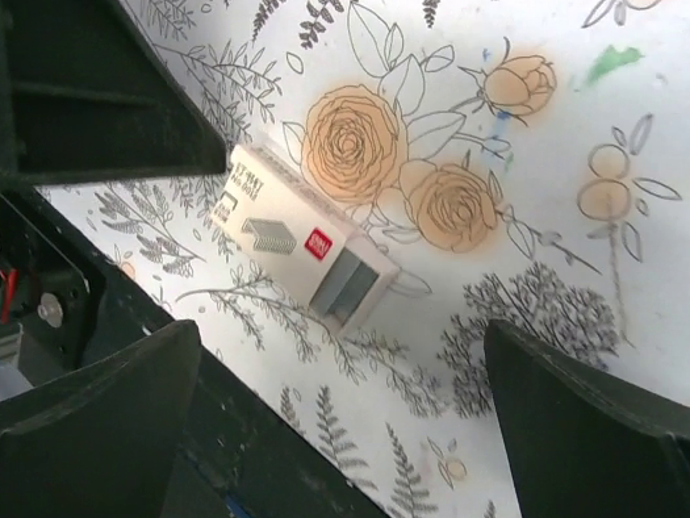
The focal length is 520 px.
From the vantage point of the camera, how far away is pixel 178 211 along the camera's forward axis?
0.224 metres

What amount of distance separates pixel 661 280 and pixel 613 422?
0.073 metres

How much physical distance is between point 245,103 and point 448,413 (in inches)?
5.27

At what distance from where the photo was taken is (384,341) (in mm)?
183

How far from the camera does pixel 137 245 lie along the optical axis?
0.797ft

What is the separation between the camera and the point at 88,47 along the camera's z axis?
5.66 inches

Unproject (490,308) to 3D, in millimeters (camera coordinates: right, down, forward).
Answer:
(45, 15, 160)

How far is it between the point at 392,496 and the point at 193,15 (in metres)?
0.199

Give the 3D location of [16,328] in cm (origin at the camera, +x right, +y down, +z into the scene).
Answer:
(-21.0, 4.4, 32.7)

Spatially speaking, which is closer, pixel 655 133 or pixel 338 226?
pixel 655 133

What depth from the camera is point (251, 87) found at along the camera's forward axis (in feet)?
0.627

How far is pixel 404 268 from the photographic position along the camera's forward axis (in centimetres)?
17.3

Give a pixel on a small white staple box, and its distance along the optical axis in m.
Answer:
(306, 242), 0.173 m

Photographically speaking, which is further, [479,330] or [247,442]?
[247,442]

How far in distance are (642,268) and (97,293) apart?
0.818 ft

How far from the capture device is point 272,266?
0.598ft

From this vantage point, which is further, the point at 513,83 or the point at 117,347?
the point at 117,347

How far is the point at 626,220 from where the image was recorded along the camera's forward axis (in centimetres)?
13.6
